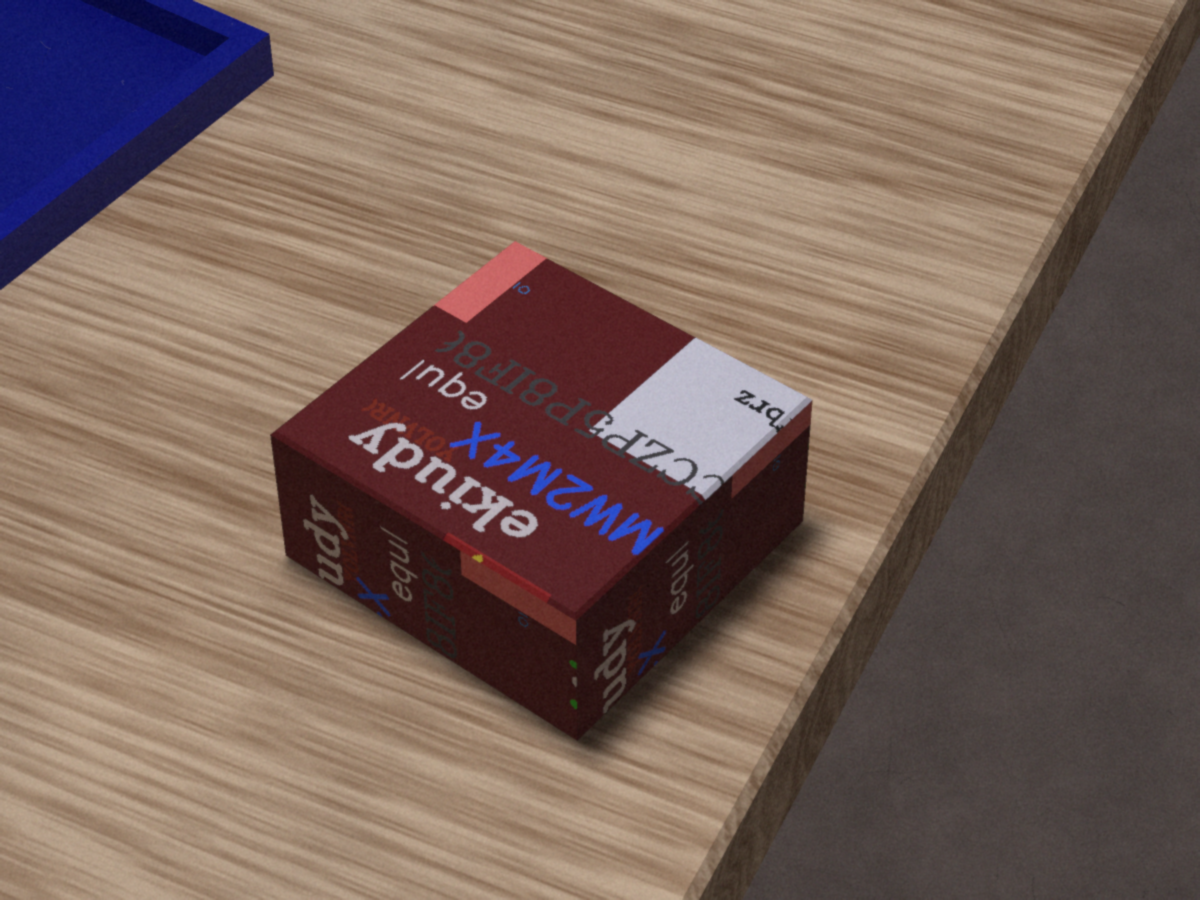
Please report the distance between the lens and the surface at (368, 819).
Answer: roughly 43.6cm
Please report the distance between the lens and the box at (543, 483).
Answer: roughly 44.5cm
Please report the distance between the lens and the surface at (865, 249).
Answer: roughly 53.8cm
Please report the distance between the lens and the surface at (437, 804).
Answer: roughly 43.8cm
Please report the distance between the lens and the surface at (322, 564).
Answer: roughly 47.0cm
